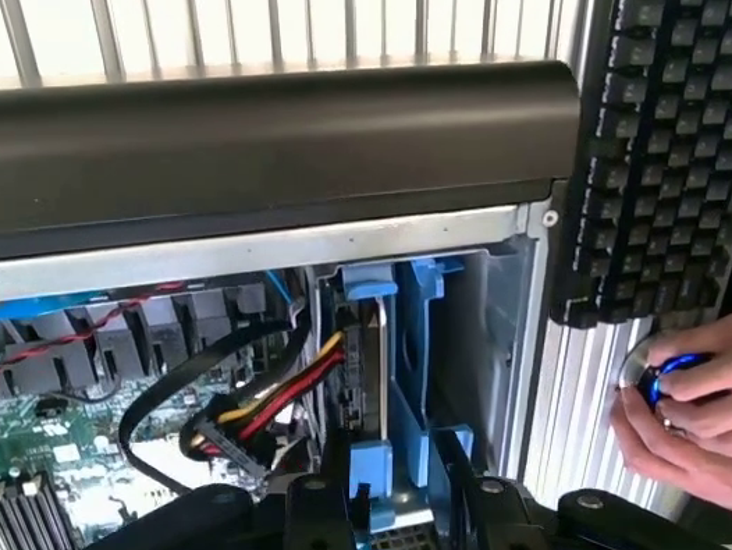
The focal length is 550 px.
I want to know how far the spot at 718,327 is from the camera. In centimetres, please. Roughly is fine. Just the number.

39

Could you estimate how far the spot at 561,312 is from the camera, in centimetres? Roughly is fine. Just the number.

37

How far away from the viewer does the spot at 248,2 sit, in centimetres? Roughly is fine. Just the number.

28

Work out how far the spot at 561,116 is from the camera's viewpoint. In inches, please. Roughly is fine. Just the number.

6

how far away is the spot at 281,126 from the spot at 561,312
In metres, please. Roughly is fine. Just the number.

0.29

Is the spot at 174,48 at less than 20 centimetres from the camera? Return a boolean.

False

